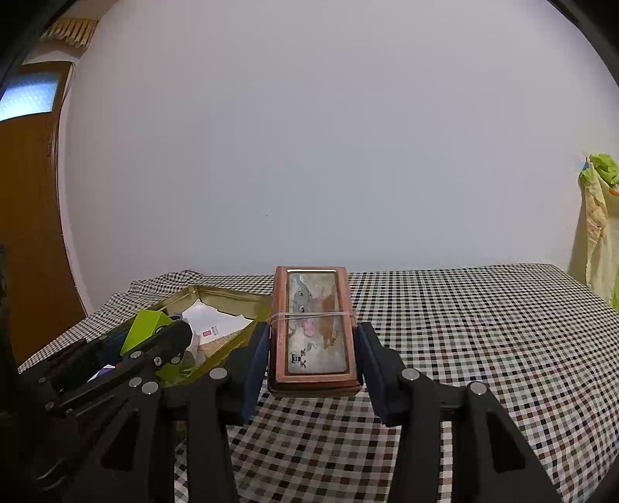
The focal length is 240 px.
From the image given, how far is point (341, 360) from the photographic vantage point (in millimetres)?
102

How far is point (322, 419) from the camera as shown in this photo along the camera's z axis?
19.0 centimetres

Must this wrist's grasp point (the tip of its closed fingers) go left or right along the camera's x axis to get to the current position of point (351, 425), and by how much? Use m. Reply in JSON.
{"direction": "right", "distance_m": 0.035}

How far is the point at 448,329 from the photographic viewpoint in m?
0.29

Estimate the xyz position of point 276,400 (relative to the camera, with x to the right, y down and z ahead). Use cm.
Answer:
(-3.8, 14.4, 21.6)

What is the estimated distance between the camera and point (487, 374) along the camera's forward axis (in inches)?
7.69

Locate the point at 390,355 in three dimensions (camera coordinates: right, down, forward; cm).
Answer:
(3.1, 3.8, 8.7)

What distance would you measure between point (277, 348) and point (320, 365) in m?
0.02

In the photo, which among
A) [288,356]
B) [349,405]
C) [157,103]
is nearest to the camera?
[288,356]

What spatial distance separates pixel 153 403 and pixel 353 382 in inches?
3.18

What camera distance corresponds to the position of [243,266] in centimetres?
52.2

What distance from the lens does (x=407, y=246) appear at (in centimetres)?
50.0

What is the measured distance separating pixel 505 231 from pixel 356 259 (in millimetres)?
375

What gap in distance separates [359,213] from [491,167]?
327 millimetres

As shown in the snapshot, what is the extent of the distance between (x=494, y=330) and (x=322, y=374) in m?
0.31

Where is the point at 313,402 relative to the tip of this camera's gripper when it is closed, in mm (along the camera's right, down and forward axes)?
(-1, 106, 82)

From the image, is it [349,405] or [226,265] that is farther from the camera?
[226,265]

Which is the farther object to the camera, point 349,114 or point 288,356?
point 349,114

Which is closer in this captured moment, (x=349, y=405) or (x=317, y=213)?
(x=349, y=405)

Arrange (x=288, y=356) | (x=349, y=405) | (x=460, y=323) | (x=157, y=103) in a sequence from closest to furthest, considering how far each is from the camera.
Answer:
(x=288, y=356), (x=349, y=405), (x=460, y=323), (x=157, y=103)

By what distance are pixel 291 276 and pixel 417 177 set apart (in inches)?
16.69

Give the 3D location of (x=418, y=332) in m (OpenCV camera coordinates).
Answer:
(0.149, 0.100, 0.302)

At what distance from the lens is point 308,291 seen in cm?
12.6

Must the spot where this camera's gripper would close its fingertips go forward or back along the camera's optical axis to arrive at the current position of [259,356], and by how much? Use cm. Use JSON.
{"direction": "back", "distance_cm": 3.5}

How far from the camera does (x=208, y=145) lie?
1.397 feet

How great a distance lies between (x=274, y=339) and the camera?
11.0 centimetres

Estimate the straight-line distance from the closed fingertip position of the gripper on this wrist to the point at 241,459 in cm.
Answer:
14.7
